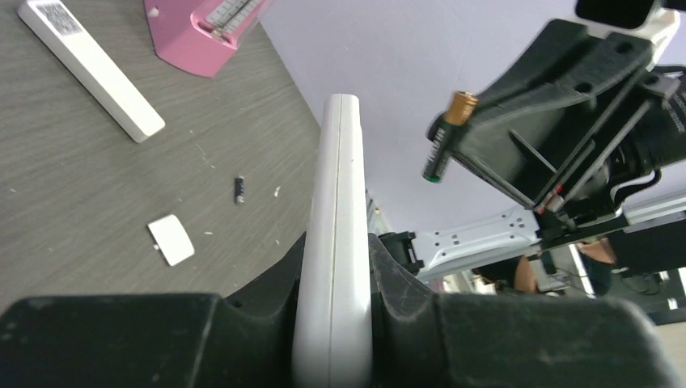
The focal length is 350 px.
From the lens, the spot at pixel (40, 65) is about 32.0 cm away.
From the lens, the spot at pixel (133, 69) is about 40.9 cm away.
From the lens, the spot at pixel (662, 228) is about 83.5 cm away.
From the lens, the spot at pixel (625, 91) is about 18.2 cm away.
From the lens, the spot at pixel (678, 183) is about 71.1 cm away.
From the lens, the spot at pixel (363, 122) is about 80.4 cm away.
